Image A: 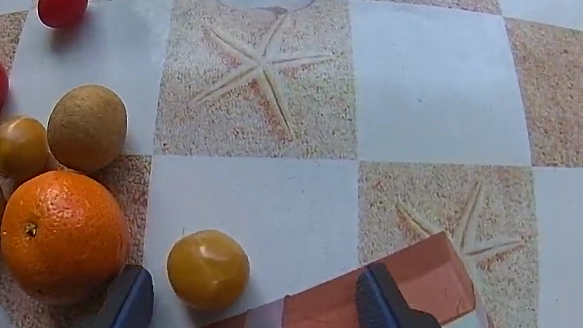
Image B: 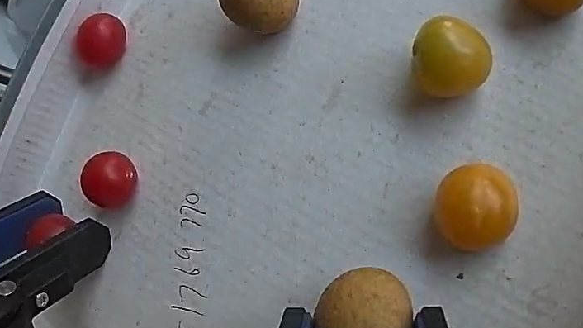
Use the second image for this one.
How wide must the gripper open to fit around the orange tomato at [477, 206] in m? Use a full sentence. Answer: The width across the orange tomato at [477, 206] works out to 0.022 metres.
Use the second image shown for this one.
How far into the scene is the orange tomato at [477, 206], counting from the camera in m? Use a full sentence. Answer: In camera coordinates, the orange tomato at [477, 206] has a depth of 0.118 metres.
